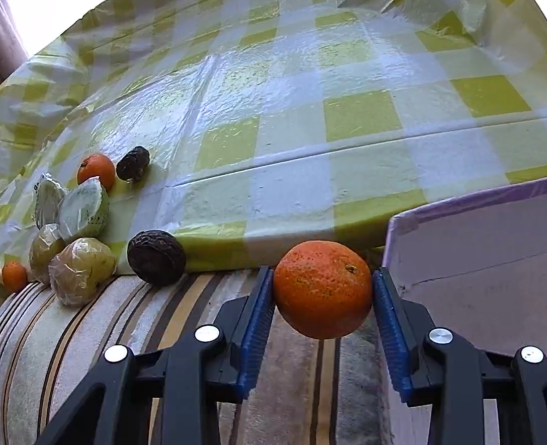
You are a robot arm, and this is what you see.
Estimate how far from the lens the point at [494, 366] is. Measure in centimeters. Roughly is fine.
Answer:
6 cm
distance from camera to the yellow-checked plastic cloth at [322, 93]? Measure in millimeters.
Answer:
256 mm
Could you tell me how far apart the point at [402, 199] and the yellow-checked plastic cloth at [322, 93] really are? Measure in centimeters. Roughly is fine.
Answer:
14 cm
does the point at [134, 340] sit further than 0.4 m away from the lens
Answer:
No
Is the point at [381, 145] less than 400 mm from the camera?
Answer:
Yes
